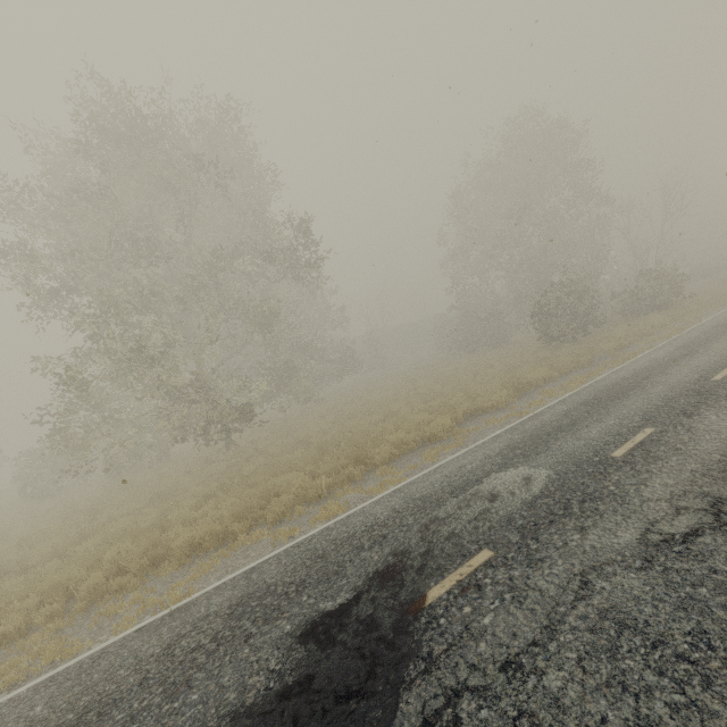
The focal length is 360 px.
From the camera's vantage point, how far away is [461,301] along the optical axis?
33.4 metres

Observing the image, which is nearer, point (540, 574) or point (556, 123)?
point (540, 574)

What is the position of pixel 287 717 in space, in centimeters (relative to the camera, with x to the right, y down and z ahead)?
(-75, 350, 360)

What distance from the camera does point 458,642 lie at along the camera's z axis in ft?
12.7

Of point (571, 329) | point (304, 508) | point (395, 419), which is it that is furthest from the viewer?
point (571, 329)

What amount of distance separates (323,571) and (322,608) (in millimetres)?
914

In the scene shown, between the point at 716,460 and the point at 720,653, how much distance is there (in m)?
3.85

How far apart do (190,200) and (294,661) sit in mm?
17357

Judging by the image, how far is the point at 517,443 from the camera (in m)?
9.02

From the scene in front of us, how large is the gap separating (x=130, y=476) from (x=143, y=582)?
15149mm

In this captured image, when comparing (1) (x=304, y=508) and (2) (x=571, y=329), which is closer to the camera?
(1) (x=304, y=508)

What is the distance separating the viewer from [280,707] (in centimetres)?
373

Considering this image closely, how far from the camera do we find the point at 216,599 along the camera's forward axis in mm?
6188

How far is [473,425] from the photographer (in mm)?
12422

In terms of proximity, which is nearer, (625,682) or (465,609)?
(625,682)

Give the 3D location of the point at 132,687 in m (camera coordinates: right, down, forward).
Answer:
(-2.96, 4.15, 4.66)

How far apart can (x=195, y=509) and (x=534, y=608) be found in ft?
36.2

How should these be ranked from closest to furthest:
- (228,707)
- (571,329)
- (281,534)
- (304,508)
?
(228,707) < (281,534) < (304,508) < (571,329)

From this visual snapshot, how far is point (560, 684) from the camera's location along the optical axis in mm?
3193

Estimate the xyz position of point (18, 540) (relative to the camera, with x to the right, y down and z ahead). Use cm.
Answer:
(-1323, 678, 1395)

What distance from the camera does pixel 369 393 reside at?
27.0m

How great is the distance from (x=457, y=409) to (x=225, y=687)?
10.6 meters
